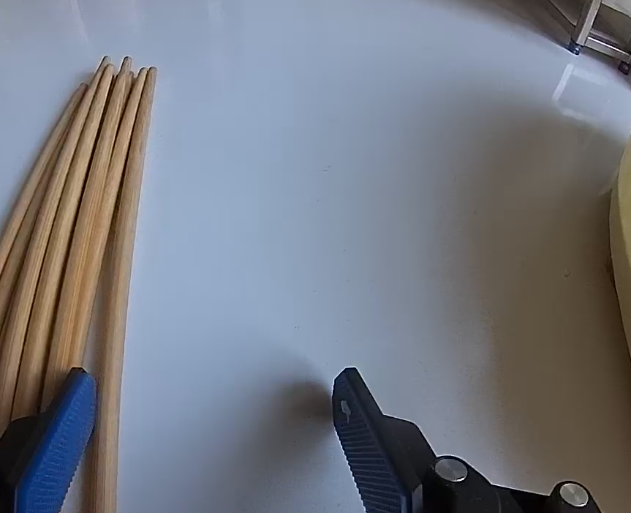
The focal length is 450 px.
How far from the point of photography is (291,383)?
5.00 inches

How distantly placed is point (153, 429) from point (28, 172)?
12.3 centimetres

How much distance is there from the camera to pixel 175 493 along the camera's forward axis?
0.103 m

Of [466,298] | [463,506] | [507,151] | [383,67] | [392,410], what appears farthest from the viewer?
[383,67]

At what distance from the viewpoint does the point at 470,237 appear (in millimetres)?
170

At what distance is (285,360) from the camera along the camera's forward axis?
0.131 metres

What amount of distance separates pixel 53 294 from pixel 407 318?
11.4cm

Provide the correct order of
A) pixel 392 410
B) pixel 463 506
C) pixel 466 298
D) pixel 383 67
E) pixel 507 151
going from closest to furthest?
1. pixel 463 506
2. pixel 392 410
3. pixel 466 298
4. pixel 507 151
5. pixel 383 67

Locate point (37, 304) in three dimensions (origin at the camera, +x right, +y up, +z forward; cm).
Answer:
(-8.3, -1.4, 11.6)

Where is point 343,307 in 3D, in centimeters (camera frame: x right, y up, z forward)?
(0.9, -1.6, 14.4)

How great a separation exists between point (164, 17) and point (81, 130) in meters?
0.130

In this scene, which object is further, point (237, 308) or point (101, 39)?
point (101, 39)

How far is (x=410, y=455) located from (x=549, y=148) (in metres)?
0.199

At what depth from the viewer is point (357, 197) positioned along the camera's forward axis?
17.3cm

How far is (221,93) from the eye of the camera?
200mm

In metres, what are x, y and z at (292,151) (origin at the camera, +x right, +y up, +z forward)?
(-0.009, 0.043, 0.182)

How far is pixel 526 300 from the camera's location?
0.158 meters

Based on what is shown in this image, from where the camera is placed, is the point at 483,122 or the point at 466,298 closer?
the point at 466,298

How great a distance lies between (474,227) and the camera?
174mm

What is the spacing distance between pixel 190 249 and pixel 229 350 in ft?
0.129

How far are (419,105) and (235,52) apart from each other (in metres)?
0.101

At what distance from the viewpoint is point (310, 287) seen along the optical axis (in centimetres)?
14.6

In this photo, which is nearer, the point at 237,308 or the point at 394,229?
the point at 237,308
